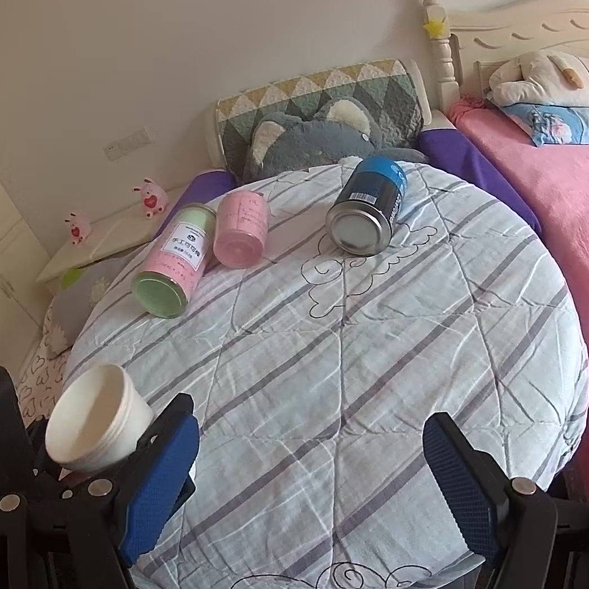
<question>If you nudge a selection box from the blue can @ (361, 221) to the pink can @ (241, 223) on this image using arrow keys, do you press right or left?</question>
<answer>left</answer>
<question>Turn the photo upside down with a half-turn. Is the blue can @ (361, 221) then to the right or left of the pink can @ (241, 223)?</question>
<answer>left</answer>
